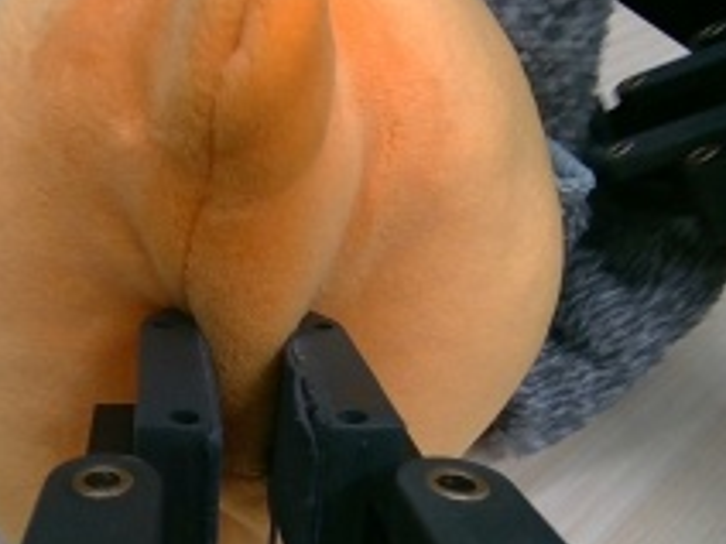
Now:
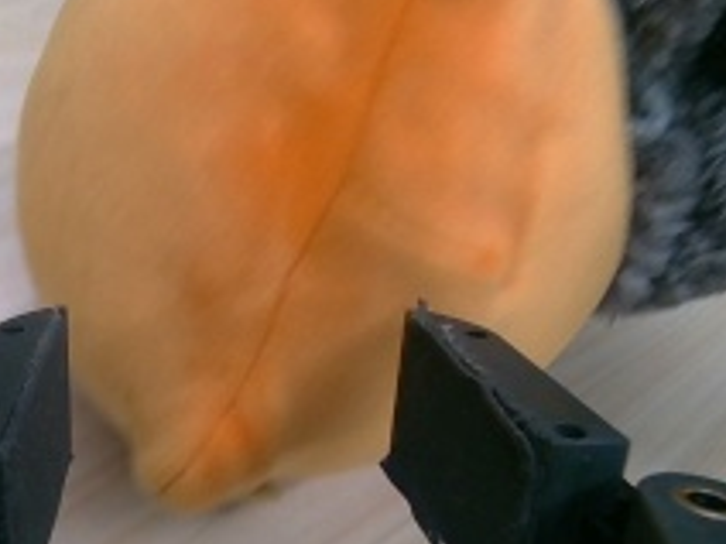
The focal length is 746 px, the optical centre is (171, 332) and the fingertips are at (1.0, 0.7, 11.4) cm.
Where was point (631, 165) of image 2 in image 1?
[558, 210]
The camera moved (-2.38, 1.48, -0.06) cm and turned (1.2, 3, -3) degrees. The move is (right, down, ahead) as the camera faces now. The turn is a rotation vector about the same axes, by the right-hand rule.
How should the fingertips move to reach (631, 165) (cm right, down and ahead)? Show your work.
Match in image 1: (558, 210)
Lens distortion: small
With the camera's turn undone = (558, 210) rotated by (-1.2, -3, 3) degrees = (514, 248)
Shift in x = 514 − 631 = -117 px
Pixels from centre = 514 − 171 = 343 px
Depth = (focal length × move right − pixels from centre × move ahead) ÷ shift = (746 × (-2.38) − 343 × (-0.06)) ÷ (-117) = (-1775.48 − (-20.58)) ÷ (-117) = -1754.9 ÷ (-117) = 15.0 cm
Right of the camera ≈ 9.4 cm
Down from the camera ≈ -3.4 cm
From the fingertips = (right, down, depth) − fingertips = (9.4, -3.4, 15.0) − (1.0, 0.7, 11.4) = (8.4, -4.1, 3.6) cm
Between the fingers? no
